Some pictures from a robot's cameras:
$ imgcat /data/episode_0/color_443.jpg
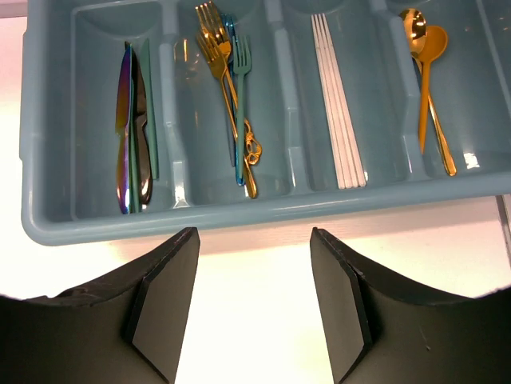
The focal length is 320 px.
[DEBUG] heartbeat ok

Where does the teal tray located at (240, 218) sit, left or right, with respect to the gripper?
left

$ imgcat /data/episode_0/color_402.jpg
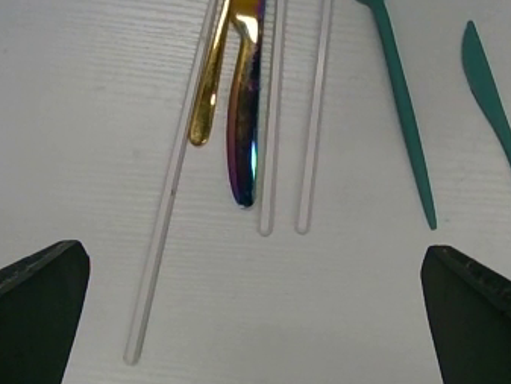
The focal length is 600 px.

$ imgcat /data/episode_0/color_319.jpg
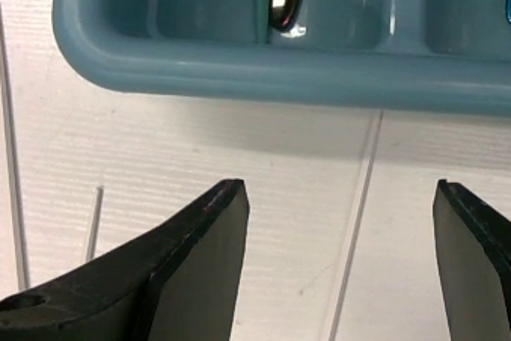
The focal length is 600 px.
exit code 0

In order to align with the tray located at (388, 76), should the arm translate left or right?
right

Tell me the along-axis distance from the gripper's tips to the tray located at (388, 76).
7.0 centimetres

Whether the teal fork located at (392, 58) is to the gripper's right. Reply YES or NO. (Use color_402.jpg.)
YES

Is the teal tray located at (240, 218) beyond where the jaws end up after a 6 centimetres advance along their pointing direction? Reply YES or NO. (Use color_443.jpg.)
YES

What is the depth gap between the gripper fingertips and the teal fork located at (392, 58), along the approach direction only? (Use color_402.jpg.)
18.0 centimetres

